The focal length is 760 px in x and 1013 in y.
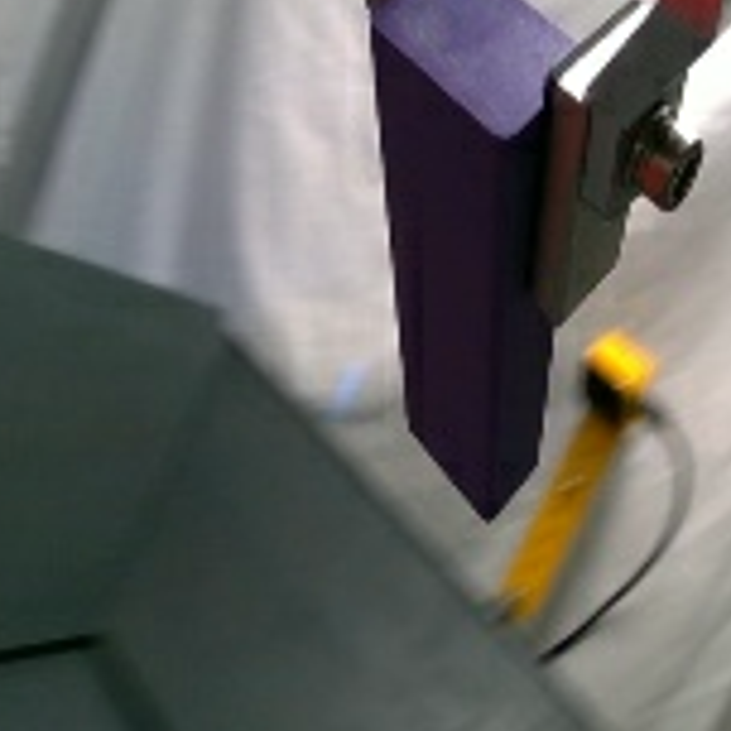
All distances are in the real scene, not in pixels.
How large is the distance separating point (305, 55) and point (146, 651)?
48.4 centimetres

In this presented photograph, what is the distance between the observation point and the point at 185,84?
87.8 cm

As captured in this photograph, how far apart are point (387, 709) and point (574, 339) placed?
0.277m

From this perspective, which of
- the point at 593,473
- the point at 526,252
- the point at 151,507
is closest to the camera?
the point at 526,252

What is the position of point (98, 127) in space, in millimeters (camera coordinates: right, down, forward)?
(-316, -214, 934)

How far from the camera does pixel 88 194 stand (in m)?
0.926

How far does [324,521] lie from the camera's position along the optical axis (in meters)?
0.586

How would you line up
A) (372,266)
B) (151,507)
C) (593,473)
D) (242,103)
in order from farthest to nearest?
(242,103) → (372,266) → (151,507) → (593,473)

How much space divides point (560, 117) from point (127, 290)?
54.7cm

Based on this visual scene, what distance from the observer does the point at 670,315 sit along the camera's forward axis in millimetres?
595

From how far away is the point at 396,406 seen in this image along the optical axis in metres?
0.684

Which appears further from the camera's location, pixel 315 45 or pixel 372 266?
pixel 315 45

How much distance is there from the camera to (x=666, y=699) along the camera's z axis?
558 mm

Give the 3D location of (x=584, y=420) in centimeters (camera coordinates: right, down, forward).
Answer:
(16.7, 3.2, 56.1)

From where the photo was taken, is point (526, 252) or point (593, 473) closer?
point (526, 252)

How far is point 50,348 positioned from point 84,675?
6.63 inches

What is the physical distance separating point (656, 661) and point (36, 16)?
0.919m

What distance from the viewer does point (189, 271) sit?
0.834 m

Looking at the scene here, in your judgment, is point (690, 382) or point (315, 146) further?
point (315, 146)

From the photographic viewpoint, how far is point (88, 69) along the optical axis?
0.956 meters

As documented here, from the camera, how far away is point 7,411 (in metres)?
0.515

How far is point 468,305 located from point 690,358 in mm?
504

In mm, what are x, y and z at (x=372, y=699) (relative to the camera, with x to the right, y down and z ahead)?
(6, 168, 510)
